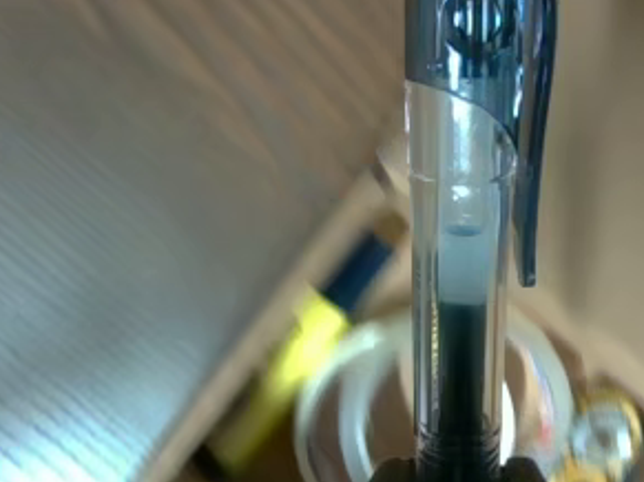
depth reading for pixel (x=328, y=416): 12 in
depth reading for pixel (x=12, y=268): 12 in
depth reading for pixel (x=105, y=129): 12 in
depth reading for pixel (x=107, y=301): 12 in
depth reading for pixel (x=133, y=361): 12 in
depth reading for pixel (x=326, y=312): 12 in
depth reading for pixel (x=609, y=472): 12 in
